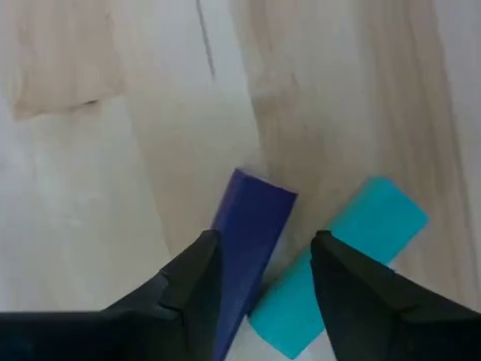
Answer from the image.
If the cyan-blue block @ [380, 220] and the dark purple rectangular block @ [256, 207] exchange spots in this image, where does the cyan-blue block @ [380, 220] sit relative to the dark purple rectangular block @ [256, 207], right or left?
Left.
If a tool sits on the right side of the cyan-blue block @ [380, 220] in the camera's view and pushes it sideways, will the cyan-blue block @ [380, 220] move away from the gripper?
No.
